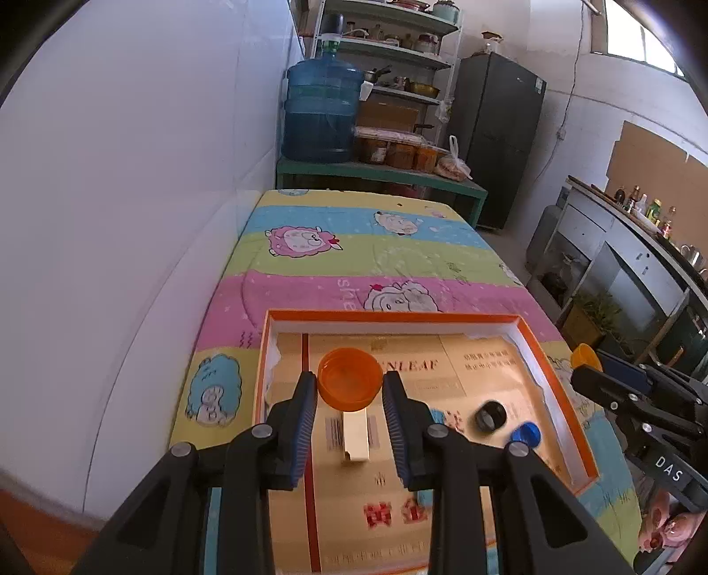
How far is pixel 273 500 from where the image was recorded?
151 millimetres

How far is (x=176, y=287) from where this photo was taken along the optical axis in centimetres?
21.5

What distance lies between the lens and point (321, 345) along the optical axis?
26.6 centimetres

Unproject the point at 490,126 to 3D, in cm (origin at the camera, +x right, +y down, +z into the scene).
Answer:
(99.4, -129.3, 142.3)

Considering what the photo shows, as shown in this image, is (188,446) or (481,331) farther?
(481,331)

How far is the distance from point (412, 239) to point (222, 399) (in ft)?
1.337

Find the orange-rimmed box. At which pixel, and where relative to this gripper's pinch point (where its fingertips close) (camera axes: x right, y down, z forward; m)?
(390, 316), offset (0.039, -0.026, 0.143)

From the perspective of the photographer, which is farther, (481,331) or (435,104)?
(435,104)

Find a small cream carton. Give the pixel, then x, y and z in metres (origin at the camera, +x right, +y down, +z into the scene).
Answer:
(355, 435), at (0.003, 0.092, 0.180)

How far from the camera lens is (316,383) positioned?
0.118m

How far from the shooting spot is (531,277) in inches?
54.11

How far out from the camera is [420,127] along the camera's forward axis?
1641mm

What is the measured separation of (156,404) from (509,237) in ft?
8.358

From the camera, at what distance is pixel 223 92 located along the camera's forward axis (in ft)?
0.782

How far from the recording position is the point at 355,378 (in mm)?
128

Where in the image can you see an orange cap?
(349, 381)

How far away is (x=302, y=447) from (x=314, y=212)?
1.653 ft

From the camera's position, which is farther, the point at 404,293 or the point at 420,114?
the point at 420,114

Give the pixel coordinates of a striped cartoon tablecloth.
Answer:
[354, 248]

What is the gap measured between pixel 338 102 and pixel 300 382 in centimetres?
94.6

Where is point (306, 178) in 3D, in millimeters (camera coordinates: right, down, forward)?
(-169, -487, 928)
